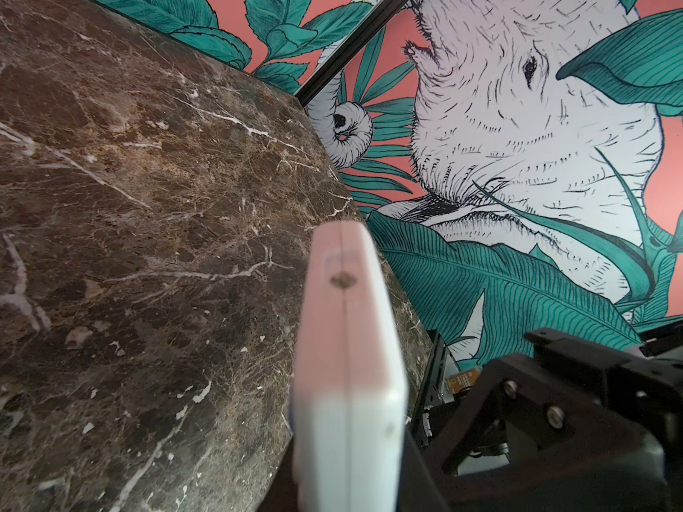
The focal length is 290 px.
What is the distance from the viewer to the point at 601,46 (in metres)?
0.537

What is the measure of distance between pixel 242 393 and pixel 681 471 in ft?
0.969

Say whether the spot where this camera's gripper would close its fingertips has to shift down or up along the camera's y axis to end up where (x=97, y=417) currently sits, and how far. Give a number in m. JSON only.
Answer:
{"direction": "down", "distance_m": 0.056}

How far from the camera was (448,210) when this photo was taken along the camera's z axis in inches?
28.61

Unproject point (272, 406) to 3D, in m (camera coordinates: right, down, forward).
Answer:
(-0.072, 0.149, 0.313)

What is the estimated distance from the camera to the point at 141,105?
351 millimetres

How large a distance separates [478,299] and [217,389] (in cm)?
66.1

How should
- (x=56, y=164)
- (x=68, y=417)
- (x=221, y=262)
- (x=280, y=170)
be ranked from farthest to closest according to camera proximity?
(x=280, y=170) → (x=221, y=262) → (x=56, y=164) → (x=68, y=417)

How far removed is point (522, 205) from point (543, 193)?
1.84 inches

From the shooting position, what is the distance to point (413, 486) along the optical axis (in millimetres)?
62

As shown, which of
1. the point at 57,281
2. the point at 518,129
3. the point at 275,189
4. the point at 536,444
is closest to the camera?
the point at 536,444

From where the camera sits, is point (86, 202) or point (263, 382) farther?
point (263, 382)

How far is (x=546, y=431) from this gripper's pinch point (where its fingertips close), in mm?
84

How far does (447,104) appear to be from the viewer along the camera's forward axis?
68.0cm

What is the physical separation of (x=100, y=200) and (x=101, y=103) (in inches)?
4.72

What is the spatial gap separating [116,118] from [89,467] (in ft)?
1.005

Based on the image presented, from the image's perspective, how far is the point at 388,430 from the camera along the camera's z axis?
45 millimetres

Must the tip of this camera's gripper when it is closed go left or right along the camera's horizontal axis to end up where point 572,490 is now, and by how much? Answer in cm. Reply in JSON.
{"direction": "right", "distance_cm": 7.1}

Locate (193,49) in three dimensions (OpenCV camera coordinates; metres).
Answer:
(-0.253, -0.331, 0.490)

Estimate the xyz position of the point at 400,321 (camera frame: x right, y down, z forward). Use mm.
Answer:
(134, 136, 649)

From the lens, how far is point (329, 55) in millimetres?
746

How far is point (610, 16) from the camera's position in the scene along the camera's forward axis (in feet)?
1.716

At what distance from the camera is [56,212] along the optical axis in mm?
239

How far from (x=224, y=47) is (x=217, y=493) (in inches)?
26.34

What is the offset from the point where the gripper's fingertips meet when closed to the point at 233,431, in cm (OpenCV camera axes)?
(-10.1, 10.2, 17.6)
